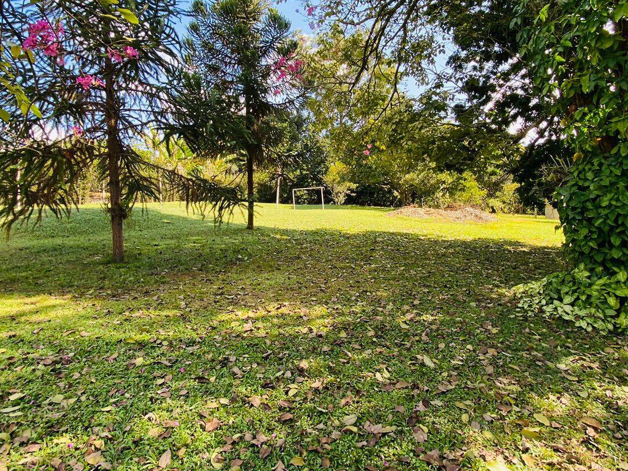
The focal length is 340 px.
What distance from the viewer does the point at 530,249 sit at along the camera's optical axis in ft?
29.2

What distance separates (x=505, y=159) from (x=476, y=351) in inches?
257

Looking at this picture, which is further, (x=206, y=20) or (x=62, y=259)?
(x=206, y=20)

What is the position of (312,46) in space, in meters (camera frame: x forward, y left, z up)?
(9.14, 0.06, 5.38)

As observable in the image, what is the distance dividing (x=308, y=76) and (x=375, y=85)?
1621 mm

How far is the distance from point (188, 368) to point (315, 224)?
10620mm

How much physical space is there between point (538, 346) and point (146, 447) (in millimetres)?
3681

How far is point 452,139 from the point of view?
7.49 metres

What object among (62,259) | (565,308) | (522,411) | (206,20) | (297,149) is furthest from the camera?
(297,149)

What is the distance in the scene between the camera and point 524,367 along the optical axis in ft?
10.7

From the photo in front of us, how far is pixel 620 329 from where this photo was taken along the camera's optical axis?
389 cm

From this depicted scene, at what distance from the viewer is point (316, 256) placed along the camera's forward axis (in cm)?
784

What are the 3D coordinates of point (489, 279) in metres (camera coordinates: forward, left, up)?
(5.98, -3.05, -0.72)

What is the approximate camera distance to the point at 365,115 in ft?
25.1

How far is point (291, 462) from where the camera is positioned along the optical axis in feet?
7.27

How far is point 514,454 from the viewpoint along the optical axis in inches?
89.5

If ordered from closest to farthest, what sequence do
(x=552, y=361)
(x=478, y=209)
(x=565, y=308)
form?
(x=552, y=361), (x=565, y=308), (x=478, y=209)

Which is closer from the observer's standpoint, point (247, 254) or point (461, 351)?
point (461, 351)

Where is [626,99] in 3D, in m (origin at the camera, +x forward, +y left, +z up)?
(3.52, -3.32, 1.46)

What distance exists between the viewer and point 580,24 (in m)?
3.45

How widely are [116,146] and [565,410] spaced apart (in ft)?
23.5

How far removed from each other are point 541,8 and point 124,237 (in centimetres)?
1048

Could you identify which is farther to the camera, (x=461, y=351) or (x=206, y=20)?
(x=206, y=20)
